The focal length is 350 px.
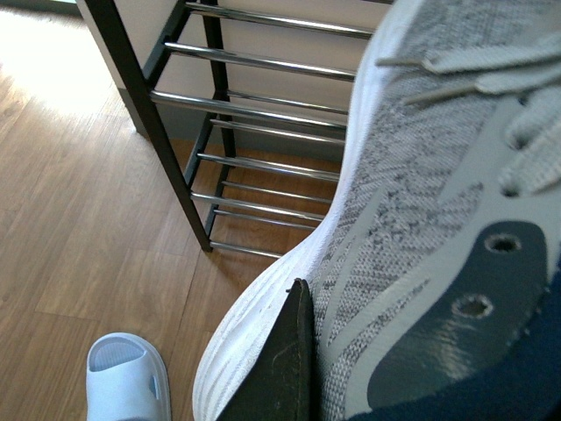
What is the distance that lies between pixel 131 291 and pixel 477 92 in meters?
0.648

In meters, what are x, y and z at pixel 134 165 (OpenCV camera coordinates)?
(-0.312, -0.107, 0.748)

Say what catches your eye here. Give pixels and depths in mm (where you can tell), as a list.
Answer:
- pale blue slide (123, 377)
- rack (164, 145)
- sneaker (420, 202): 83 mm

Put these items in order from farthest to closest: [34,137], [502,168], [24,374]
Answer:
[34,137], [24,374], [502,168]

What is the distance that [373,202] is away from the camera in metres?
0.092

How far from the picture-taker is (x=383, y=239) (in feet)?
0.268

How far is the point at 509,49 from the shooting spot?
9.2 cm

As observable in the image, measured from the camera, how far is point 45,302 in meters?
0.613

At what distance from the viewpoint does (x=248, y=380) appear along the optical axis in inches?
2.52

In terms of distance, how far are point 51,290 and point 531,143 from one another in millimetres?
734

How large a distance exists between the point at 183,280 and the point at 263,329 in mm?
563

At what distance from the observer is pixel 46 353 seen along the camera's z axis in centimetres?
57.8

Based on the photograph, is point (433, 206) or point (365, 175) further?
point (365, 175)

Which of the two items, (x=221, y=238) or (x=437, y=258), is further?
(x=221, y=238)

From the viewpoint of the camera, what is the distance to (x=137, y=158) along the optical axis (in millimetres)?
757

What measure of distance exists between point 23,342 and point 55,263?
0.457 feet

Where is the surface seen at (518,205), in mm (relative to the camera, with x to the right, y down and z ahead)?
(48, -2, 69)

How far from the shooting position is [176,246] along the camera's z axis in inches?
26.51
